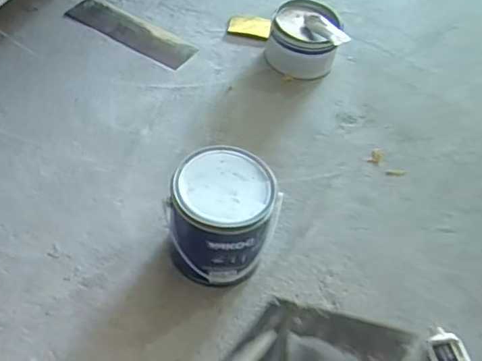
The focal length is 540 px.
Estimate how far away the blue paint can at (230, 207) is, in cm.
81.1
